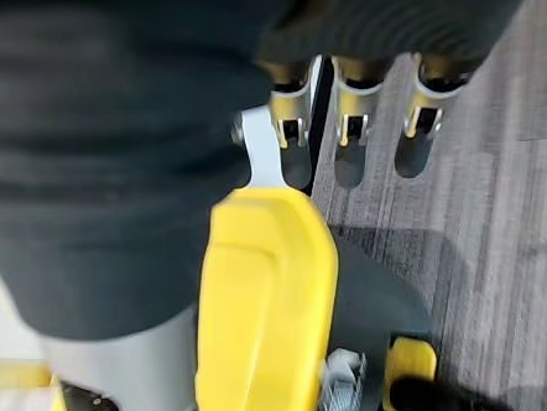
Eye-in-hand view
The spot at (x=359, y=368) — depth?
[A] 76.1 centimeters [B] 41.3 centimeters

B

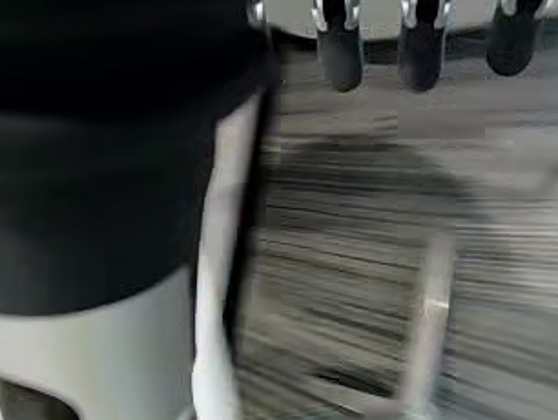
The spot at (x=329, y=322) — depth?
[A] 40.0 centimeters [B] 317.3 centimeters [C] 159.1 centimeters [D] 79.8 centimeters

D

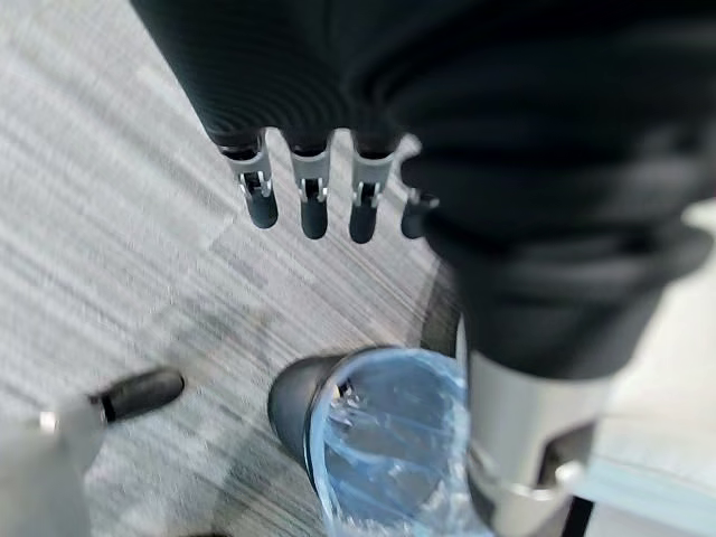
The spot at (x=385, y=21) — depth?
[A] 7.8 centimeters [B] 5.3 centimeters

B

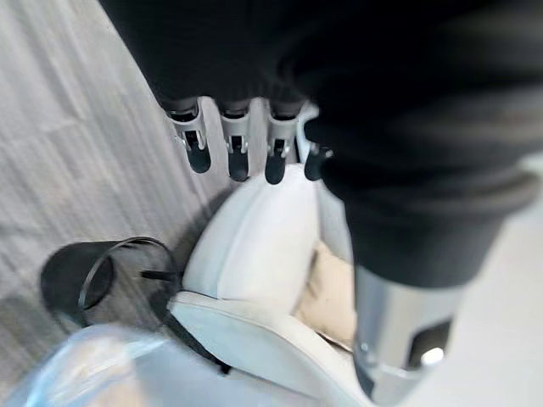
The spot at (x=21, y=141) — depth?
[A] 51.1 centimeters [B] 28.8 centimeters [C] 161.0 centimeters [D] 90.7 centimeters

A

